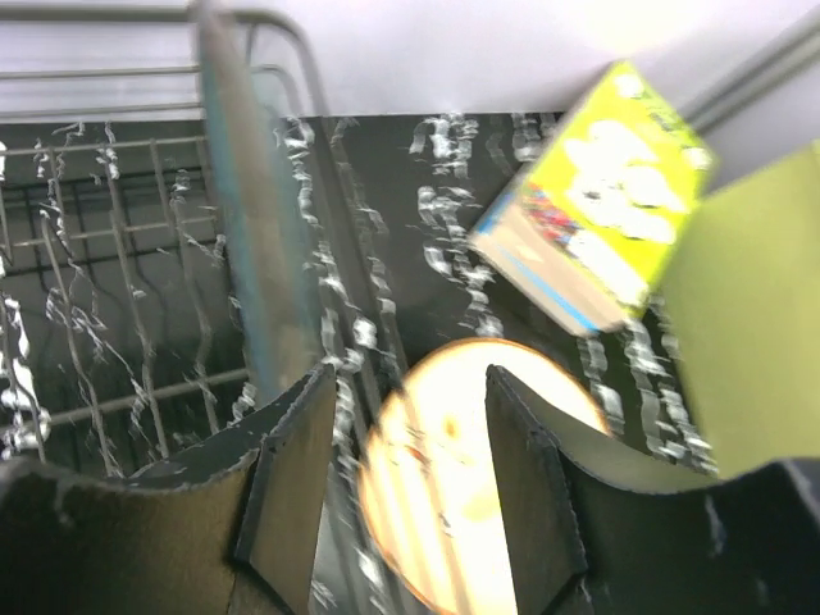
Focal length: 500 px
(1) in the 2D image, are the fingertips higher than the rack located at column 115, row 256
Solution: No.
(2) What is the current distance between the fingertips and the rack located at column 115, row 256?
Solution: Around 28.5 cm.
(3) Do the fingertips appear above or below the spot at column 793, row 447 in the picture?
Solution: Above.
